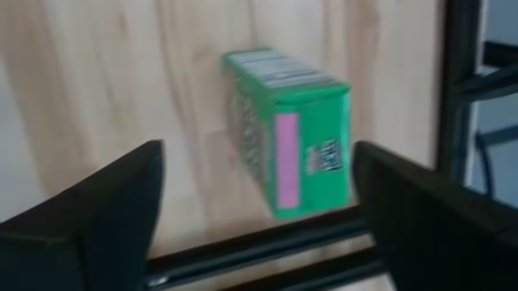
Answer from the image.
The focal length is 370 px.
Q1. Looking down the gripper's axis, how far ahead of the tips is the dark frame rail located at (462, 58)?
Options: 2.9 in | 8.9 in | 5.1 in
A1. 8.9 in

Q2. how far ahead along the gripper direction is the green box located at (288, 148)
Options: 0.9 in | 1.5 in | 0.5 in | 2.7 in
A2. 2.7 in

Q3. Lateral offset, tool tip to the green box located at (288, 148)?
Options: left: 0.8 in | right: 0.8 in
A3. right: 0.8 in

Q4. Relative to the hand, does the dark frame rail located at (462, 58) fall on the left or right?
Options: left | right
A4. right

